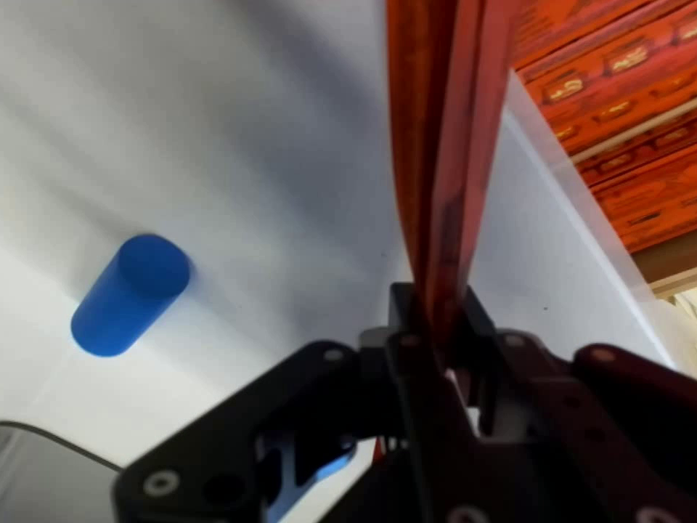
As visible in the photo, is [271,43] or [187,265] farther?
[187,265]

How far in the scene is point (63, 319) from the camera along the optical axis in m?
0.27

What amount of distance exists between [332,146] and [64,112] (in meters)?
0.09

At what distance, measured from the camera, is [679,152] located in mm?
274

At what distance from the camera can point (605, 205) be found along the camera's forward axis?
11.91 inches

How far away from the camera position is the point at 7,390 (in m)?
0.34

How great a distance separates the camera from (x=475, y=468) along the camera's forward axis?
0.08m

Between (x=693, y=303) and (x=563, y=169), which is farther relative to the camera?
(x=693, y=303)

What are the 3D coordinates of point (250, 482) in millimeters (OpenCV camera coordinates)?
(-16, 35, 85)

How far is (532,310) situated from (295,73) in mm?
129

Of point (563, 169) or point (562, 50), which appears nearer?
point (563, 169)

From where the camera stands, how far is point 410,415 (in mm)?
93

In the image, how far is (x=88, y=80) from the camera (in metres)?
0.17

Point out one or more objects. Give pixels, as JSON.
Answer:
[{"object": "strip", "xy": [441, 146]}]

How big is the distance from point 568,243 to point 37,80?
0.19 meters

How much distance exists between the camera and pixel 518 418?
0.11 meters

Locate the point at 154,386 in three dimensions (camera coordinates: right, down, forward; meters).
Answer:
(-0.112, 0.072, 0.304)

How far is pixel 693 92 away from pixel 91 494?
1.469ft
